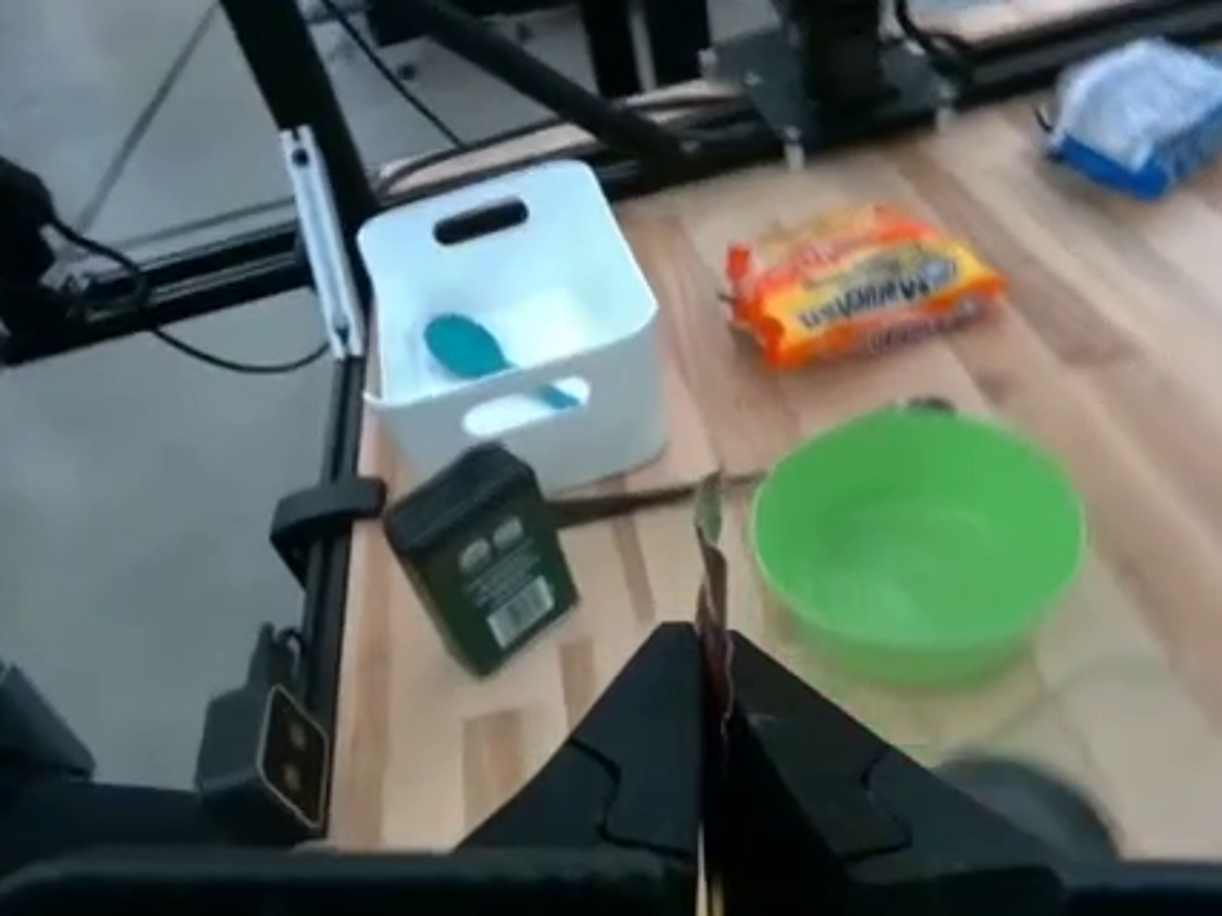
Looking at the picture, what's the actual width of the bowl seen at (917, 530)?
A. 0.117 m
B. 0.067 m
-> A. 0.117 m
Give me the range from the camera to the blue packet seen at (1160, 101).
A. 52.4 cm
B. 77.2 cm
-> A. 52.4 cm
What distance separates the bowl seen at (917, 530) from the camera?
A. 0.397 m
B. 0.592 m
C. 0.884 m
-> A. 0.397 m
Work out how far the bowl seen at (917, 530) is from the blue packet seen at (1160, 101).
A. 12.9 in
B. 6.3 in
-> A. 12.9 in
